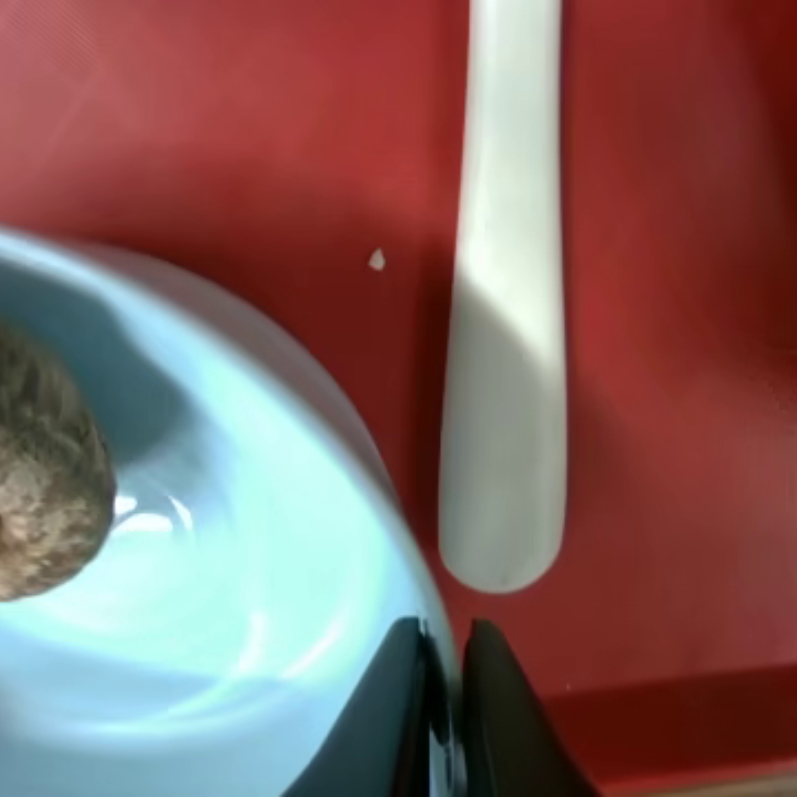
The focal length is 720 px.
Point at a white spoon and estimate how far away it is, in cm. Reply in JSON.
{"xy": [503, 408], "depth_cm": 11.5}
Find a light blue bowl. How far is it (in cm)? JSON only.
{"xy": [153, 682], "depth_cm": 13.1}
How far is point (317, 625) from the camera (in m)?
0.124
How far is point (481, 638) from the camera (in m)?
0.084
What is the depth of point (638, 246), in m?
0.114
